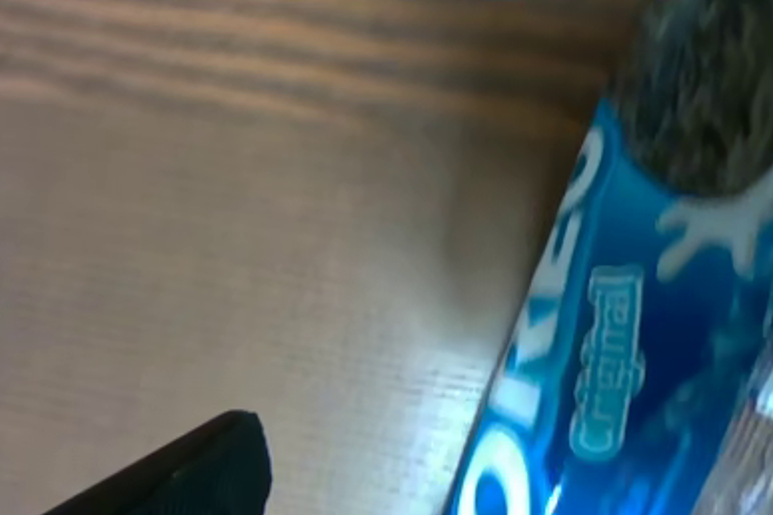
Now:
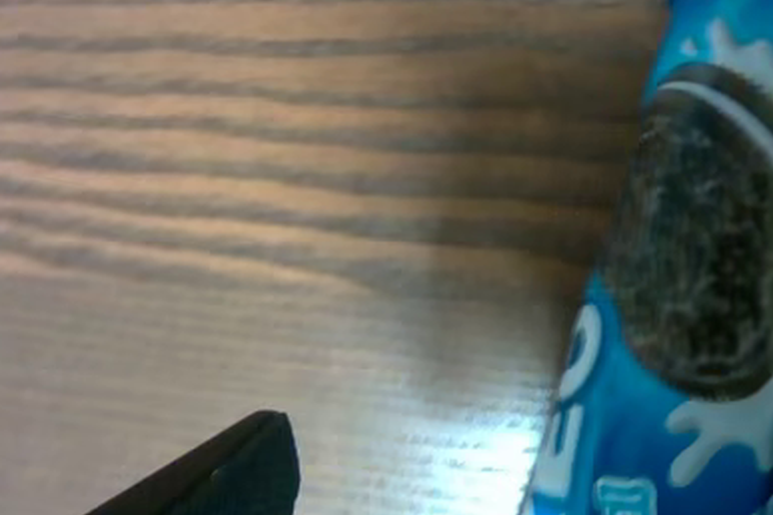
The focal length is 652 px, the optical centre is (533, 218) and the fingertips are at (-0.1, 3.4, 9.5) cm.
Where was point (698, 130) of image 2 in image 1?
out of view
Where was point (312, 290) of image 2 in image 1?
[328, 128]
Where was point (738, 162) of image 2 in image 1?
out of view
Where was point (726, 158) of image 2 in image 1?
out of view
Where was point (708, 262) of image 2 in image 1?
[705, 81]
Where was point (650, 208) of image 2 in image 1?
[658, 34]
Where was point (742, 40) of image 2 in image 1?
out of view
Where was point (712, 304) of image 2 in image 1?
[706, 118]
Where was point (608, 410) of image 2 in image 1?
[605, 211]
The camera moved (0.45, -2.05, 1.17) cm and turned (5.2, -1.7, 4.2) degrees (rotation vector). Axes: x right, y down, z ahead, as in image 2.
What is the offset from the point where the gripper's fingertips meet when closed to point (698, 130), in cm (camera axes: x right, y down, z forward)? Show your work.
In image 1: out of view, so can't triangulate
Depth ≈ 9.4 cm
Right of the camera = (x − centre x) × depth ÷ focal length = (698 − 533) × 9.4 ÷ 652 = 2.4 cm
Down from the camera = (y − centre y) × depth ÷ focal length = (130 − 218) × 9.4 ÷ 652 = -1.3 cm
Offset = (right, down, depth) − fingertips = (2.4, -1.3, 9.4) − (-0.1, 3.4, 9.5) = (2.5, -4.7, -0.1) cm
Would the fingertips close on that exact spot? no
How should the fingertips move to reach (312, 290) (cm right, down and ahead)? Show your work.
In image 1: (328, 128)
Lens distortion: small
With the camera's turn undone = (328, 128) rotated by (-5.2, 1.7, -4.2) degrees = (347, 202)
Disparity in y = 202 − 290 = -88 px
Pixels from centre = 202 − 218 = -16 px
Depth = (focal length × move down − pixels from centre × move ahead) ÷ disparity = (652 × (-2.05) − (-16) × 1.17) ÷ (-88) = (-1336.6 − (-18.72)) ÷ (-88) = -1317.88 ÷ (-88) = 15.0 cm
Right of the camera = (x − centre x) × depth ÷ focal length = (312 − 533) × 15.0 ÷ 652 = -5.1 cm
Down from the camera = (y − centre y) × depth ÷ focal length = (290 − 218) × 15.0 ÷ 652 = 1.7 cm
Offset = (right, down, depth) − fingertips = (-5.1, 1.7, 15.0) − (-0.1, 3.4, 9.5) = (-5.0, -1.7, 5.5) cm
Would the fingertips close on that exact spot? no
